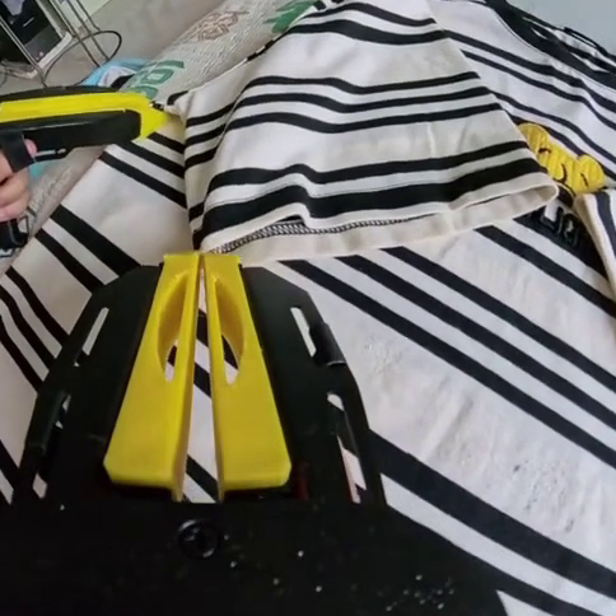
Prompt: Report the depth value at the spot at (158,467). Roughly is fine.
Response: Around 0.06 metres.

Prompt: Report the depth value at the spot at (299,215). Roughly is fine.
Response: Around 0.23 metres.

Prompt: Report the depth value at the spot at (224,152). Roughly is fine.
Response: Around 0.24 metres.

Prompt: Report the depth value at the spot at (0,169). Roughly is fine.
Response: Around 0.17 metres.

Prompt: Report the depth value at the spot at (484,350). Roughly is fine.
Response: Around 0.21 metres.

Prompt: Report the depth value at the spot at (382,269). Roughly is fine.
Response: Around 0.23 metres.

